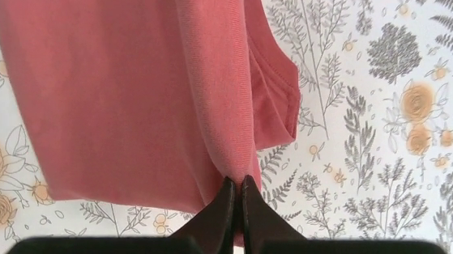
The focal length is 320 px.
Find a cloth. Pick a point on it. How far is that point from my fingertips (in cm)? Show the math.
Where the fingertips would meet: at (239, 183), depth: about 14.9 cm
Cloth: at (153, 78), depth: about 22.0 cm
Ahead = object depth - fingertip depth = 22.0 - 14.9 = 7.1 cm
Right of the fingertips: about -6.0 cm
Down from the fingertips: about -6.3 cm
Total distance = sqrt(ahead^2 + right^2 + down^2) = sqrt(7.1^2 + (-6.0)^2 + (-6.3)^2) = 11.2 cm
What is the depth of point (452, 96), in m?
0.347
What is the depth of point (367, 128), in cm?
32.7
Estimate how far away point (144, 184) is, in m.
0.238
